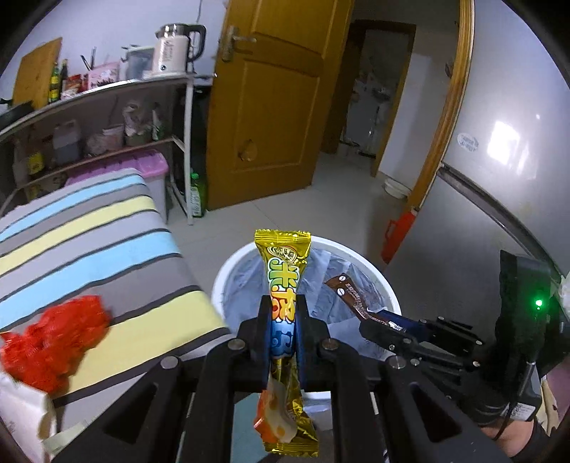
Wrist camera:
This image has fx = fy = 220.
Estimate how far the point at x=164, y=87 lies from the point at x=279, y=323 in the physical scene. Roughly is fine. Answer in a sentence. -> Between the point at x=279, y=323 and the point at x=164, y=87, the distance is 129 cm.
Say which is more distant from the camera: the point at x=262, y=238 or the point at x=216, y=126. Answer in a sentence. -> Of the point at x=262, y=238 and the point at x=216, y=126, the one farther from the camera is the point at x=216, y=126.
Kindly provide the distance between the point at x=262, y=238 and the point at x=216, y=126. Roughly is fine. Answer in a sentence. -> The point at x=262, y=238 and the point at x=216, y=126 are 97 cm apart.
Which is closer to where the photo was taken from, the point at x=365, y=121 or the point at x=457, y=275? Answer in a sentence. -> Depth-wise, of the point at x=365, y=121 and the point at x=457, y=275, the nearer is the point at x=457, y=275.
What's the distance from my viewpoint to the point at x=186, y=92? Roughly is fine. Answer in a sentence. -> The estimated depth of the point at x=186, y=92 from the camera is 64 cm.
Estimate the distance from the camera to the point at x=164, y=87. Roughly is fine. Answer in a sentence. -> From the look of it, the point at x=164, y=87 is 81 cm from the camera.
